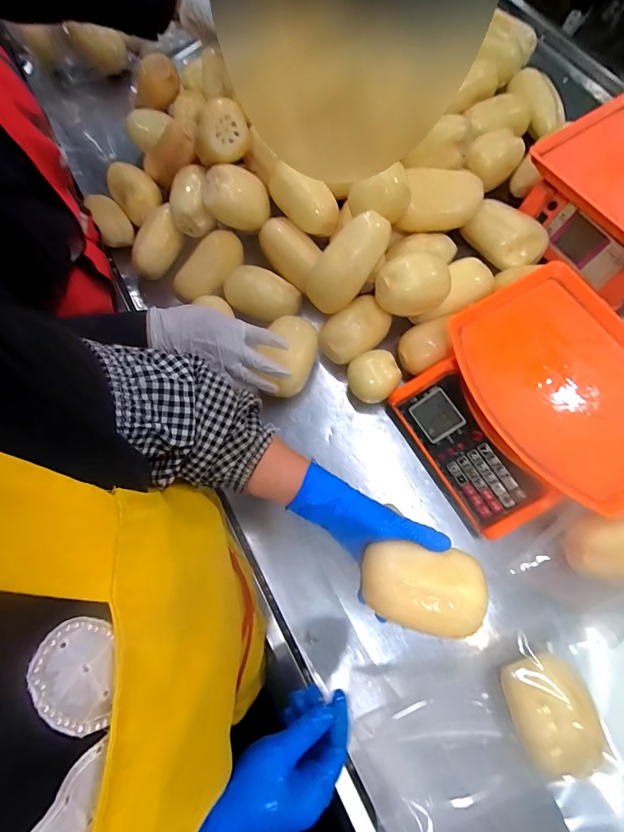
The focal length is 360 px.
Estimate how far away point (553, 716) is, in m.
0.37
